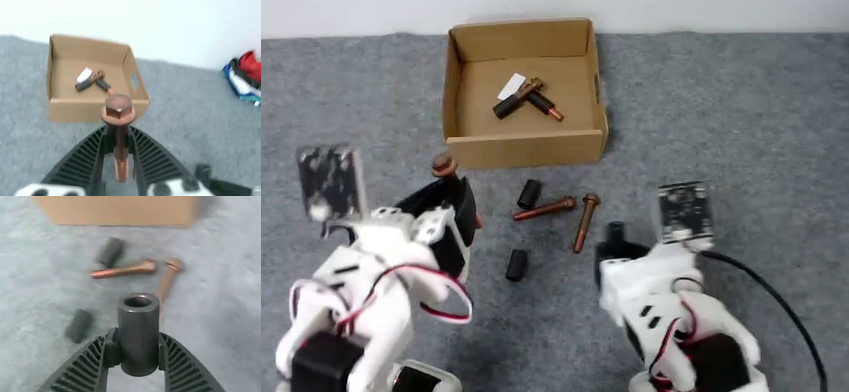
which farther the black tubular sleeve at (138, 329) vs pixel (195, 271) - pixel (195, 271)
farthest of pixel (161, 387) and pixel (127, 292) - pixel (127, 292)
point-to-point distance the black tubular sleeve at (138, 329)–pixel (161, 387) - 139 millimetres
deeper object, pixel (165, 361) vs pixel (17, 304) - pixel (17, 304)
